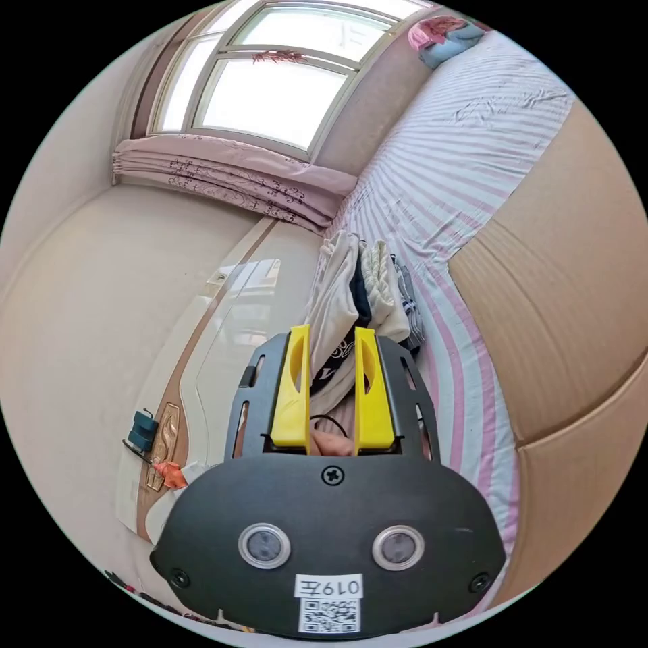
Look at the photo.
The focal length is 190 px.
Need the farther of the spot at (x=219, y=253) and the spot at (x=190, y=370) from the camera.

It would be the spot at (x=219, y=253).

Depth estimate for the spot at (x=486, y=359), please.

I'd estimate 17.6 cm.

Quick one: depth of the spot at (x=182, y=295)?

Its depth is about 78.7 cm.

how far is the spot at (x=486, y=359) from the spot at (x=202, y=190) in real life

They're about 207.0 cm apart.

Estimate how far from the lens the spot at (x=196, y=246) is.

The camera is 100.3 cm from the spot at (x=196, y=246).

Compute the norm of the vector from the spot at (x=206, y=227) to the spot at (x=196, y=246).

About 25.9 cm, straight-line.

